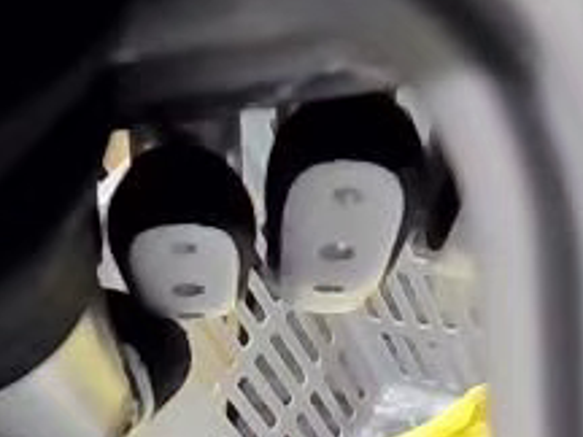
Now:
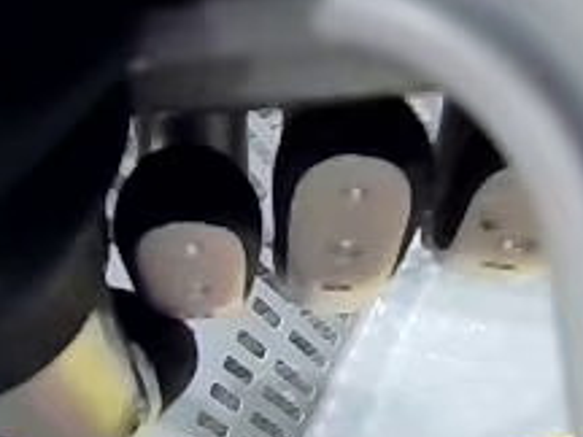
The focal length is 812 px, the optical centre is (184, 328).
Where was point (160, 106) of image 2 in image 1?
on the gripper
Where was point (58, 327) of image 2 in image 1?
on the gripper
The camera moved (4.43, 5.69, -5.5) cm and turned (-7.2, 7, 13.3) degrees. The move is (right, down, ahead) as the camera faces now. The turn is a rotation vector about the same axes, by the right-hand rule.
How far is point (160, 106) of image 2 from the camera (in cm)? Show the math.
Same point in image 1: it moves with the camera, so can't triangulate
Depth by eye ≈ 7.0 cm
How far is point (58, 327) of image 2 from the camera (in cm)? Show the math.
Same point in image 1: it moves with the camera, so can't triangulate
Depth by eye ≈ 8.2 cm
